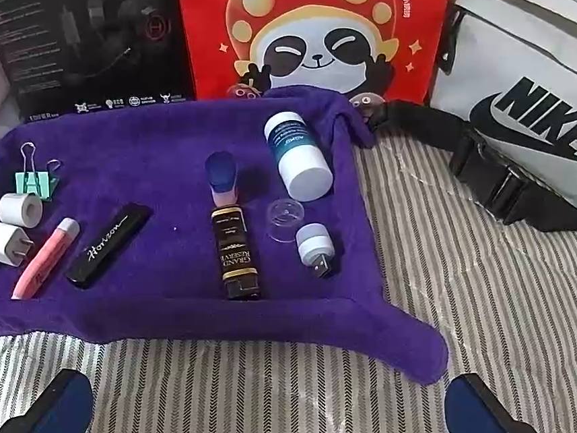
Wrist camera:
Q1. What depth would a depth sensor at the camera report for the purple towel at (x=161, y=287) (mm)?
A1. 279 mm

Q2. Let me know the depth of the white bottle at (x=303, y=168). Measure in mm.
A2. 293 mm

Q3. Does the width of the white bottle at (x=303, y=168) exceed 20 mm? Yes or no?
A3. yes

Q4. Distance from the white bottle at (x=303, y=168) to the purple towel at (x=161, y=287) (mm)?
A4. 131 mm

